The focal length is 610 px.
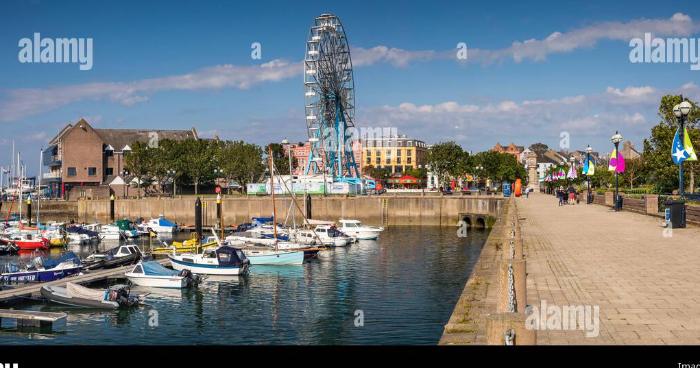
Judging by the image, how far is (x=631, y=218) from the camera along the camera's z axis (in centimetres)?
3898

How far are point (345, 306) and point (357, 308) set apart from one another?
0.93m

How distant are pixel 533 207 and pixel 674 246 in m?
35.2

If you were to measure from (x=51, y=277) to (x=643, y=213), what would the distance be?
39.1 metres

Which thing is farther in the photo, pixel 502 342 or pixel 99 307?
pixel 99 307

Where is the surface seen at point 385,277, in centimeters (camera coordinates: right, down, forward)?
(231, 603, 3953)

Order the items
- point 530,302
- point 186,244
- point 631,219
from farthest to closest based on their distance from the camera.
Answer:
point 186,244 → point 631,219 → point 530,302

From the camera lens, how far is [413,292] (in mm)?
33663

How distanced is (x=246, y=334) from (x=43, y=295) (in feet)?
43.6

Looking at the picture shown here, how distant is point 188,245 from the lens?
53539 mm

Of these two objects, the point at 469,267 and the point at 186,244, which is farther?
the point at 186,244

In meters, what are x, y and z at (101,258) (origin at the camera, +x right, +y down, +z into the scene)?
(-17.79, 5.34, 43.97)

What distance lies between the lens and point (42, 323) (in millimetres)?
27178

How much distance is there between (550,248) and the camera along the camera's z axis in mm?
24393

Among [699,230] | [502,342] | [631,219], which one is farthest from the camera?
[631,219]

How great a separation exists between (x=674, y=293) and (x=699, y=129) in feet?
156

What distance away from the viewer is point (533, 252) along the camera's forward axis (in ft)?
76.6

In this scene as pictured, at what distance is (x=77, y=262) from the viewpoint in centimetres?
4000

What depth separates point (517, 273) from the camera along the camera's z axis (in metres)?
10.5

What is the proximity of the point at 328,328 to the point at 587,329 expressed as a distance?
16.5m

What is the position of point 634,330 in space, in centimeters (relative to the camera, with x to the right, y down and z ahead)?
(517, 266, 1103)

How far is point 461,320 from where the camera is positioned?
12497 mm

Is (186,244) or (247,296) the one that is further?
(186,244)
